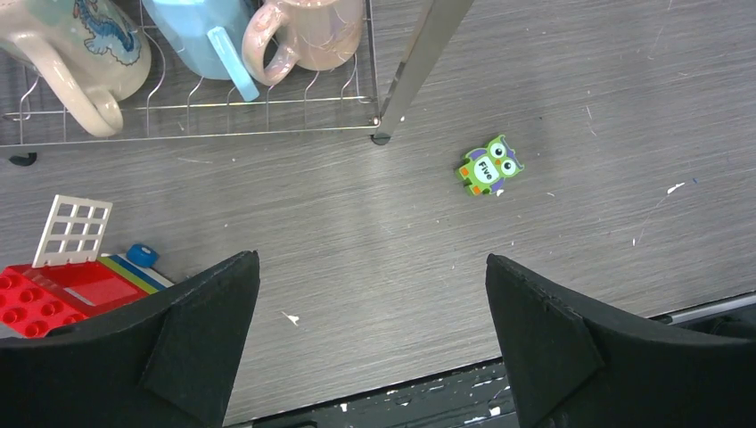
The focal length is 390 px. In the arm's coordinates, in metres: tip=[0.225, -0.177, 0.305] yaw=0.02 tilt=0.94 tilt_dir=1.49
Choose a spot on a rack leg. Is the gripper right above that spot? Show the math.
Rack leg: pixel (415, 69)
Where the gripper would land: (341, 248)
Error right in the image ≈ 0.040 m
Error up in the image ≈ 0.122 m
Image right, in the arm's axes = (cos(yaw), sin(yaw)) = (cos(0.02), sin(0.02)) = (1.000, 0.020)
Image up, in the arm's axes = (-sin(yaw), cos(yaw)) = (-0.020, 1.000)
Move = error right × image right + error up × image up = 0.040 × (1.000, 0.020) + 0.122 × (-0.020, 1.000) = (0.038, 0.123) m
New position = tip + move = (0.225, -0.177) + (0.038, 0.123) = (0.263, -0.054) m
Length of the move = √(0.038² + 0.123²) = 0.129 m
Lined up (within 0.02 m)? 0.129 ≥ 0.02, so no
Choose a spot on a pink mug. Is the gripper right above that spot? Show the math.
Pink mug: pixel (316, 26)
Where the gripper would land: (341, 248)
Error right in the image ≈ -0.026 m
Error up in the image ≈ 0.181 m
Image right, in the arm's axes = (cos(yaw), sin(yaw)) = (cos(0.02), sin(0.02)) = (1.000, 0.020)
Image up, in the arm's axes = (-sin(yaw), cos(yaw)) = (-0.020, 1.000)
Move = error right × image right + error up × image up = -0.026 × (1.000, 0.020) + 0.181 × (-0.020, 1.000) = (-0.030, 0.180) m
New position = tip + move = (0.225, -0.177) + (-0.030, 0.180) = (0.195, 0.003) m
Length of the move = √((-0.030)² + 0.180²) = 0.182 m
Lined up (within 0.02 m)? 0.182 ≥ 0.02, so no
